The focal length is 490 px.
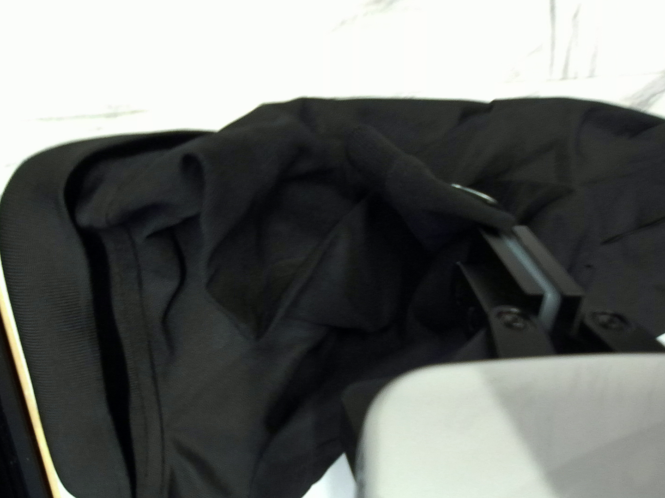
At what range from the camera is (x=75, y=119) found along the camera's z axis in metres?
0.190

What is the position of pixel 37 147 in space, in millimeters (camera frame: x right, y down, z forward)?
(-117, -41, 186)

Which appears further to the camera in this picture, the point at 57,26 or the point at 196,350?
the point at 196,350

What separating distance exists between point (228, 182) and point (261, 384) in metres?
0.113

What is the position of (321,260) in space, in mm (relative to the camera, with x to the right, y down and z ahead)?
(-5, 5, 224)

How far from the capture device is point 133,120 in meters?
0.201

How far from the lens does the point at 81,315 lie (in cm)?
18.7

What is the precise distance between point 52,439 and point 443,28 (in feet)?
0.898

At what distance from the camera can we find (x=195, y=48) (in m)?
0.206

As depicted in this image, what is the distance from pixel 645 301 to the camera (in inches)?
16.05

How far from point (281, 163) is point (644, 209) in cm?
32.5

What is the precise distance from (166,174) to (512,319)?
0.117 m

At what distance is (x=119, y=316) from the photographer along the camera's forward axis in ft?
0.701

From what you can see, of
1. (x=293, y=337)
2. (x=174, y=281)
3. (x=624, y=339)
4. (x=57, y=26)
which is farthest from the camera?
(x=293, y=337)

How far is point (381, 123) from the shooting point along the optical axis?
0.248 meters

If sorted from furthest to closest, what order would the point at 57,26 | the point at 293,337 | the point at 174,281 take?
the point at 293,337, the point at 174,281, the point at 57,26

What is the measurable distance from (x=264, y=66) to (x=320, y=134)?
0.134 ft

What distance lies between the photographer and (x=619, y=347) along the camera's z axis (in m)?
0.107

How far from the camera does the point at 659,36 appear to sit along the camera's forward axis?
0.349m

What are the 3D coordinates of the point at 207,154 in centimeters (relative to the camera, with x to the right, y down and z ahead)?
(-4.2, -3.2, 16.0)

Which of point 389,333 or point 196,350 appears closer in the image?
point 196,350

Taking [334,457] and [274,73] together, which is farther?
[334,457]

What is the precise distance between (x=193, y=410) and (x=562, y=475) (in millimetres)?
196
